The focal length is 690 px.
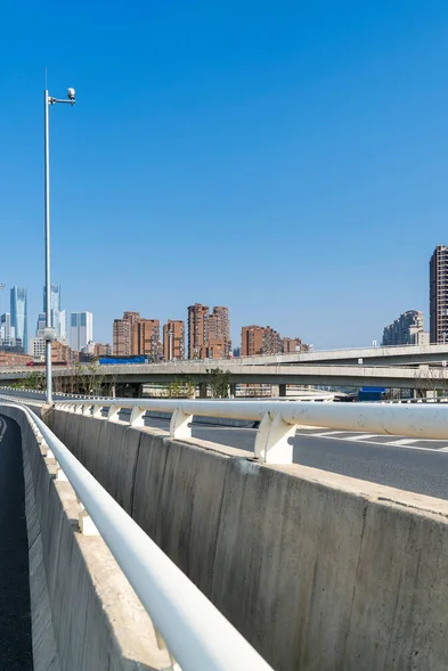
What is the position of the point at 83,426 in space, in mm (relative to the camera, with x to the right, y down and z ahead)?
(-3069, 1999, 15139)

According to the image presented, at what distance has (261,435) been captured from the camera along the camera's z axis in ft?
15.8

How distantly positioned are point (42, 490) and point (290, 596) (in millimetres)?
5455

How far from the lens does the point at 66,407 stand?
70.9 ft

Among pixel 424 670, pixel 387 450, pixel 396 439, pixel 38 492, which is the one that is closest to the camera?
pixel 424 670

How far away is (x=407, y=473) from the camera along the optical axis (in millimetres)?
10255

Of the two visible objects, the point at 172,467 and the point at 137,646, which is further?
the point at 172,467

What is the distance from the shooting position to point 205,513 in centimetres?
532

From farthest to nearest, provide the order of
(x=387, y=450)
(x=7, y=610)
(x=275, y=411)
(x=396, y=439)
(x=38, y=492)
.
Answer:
(x=396, y=439)
(x=387, y=450)
(x=38, y=492)
(x=7, y=610)
(x=275, y=411)

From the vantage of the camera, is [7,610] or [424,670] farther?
[7,610]

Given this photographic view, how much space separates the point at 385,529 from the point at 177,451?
151 inches

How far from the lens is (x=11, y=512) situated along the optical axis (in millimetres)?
11332

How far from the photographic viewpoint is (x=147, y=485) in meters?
7.71

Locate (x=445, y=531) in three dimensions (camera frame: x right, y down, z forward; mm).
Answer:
(831, 737, 2603)

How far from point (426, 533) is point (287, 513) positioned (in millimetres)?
1275

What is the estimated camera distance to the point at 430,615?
250 cm

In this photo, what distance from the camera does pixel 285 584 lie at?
3.63 metres

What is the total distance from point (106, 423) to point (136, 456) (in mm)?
3195

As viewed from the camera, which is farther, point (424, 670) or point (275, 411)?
point (275, 411)

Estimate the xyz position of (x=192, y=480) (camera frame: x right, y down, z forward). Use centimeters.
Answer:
(-27, 124, 592)

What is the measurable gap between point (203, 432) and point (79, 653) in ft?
65.0

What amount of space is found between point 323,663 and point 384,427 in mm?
1171

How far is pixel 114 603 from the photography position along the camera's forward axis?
2994 mm
